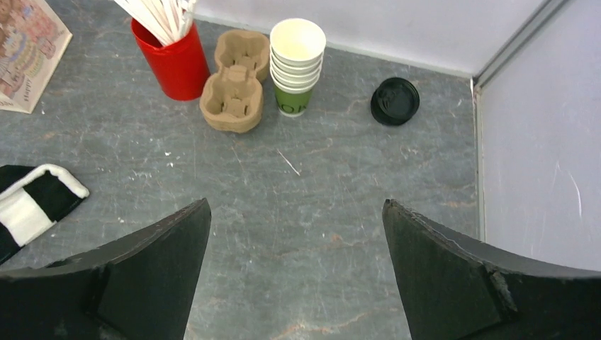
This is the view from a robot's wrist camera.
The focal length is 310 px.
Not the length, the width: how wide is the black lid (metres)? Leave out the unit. 0.10
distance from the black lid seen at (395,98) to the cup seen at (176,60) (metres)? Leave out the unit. 0.42
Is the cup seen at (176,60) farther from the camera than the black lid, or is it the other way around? black lid
